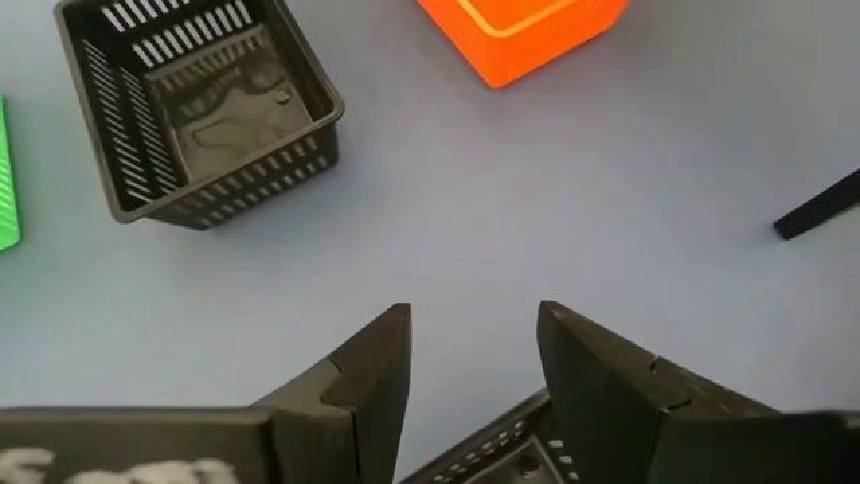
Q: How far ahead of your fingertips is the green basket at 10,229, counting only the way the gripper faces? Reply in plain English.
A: Counting only the direction the gripper points, the green basket at 10,229 is ahead of the jaw tips by 11.7 centimeters.
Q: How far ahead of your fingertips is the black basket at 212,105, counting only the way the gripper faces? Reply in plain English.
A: Counting only the direction the gripper points, the black basket at 212,105 is ahead of the jaw tips by 17.5 centimeters.
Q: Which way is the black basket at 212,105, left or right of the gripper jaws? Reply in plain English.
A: With respect to the fingers, the black basket at 212,105 is located on the left.
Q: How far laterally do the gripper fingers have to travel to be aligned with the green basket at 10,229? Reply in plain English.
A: The horizontal offset in the image from the tool tip to the green basket at 10,229 is 23.0 centimeters to the left.
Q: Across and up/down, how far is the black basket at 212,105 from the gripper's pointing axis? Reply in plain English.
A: Aligning the claw with the black basket at 212,105 in the gripper frame takes 14.2 centimeters to the left and 4.3 centimeters up.
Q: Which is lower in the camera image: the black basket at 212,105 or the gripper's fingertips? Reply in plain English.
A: The gripper's fingertips are lower in the camera image.
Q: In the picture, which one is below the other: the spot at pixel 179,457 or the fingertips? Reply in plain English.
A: The spot at pixel 179,457 appears below the fingertips in the picture.
